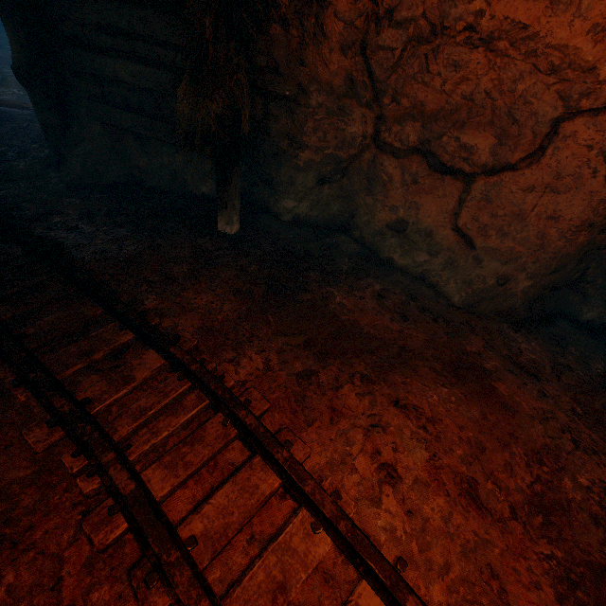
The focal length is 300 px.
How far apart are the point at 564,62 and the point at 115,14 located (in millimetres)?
4363

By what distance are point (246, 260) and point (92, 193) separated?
2.55 meters

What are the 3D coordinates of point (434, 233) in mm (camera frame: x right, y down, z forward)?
(1605, -852, 3709)

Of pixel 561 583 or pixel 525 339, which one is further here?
pixel 525 339

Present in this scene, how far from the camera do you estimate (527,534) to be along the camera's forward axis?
1932mm

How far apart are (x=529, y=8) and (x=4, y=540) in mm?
4869

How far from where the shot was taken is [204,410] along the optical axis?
2182 millimetres

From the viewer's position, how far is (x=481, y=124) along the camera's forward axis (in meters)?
2.99

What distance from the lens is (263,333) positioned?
115 inches

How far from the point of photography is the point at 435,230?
369 centimetres

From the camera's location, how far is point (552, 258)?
3.15 metres

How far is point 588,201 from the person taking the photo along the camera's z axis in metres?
2.87

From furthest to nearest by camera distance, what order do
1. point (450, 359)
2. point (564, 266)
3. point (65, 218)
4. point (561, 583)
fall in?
point (65, 218) > point (564, 266) > point (450, 359) > point (561, 583)

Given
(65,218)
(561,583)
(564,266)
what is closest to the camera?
(561,583)

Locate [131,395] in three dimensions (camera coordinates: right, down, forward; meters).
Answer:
(-1.23, 0.66, 2.17)

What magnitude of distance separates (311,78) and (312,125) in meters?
0.46

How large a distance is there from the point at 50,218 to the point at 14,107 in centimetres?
444

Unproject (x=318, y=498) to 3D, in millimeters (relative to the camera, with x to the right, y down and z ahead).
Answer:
(90, 1120, 1736)

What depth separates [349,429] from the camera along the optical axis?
2.20 m

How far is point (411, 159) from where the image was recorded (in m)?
3.47

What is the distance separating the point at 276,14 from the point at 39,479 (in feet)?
13.7

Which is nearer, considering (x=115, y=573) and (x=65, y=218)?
(x=115, y=573)

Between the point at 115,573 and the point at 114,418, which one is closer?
the point at 115,573
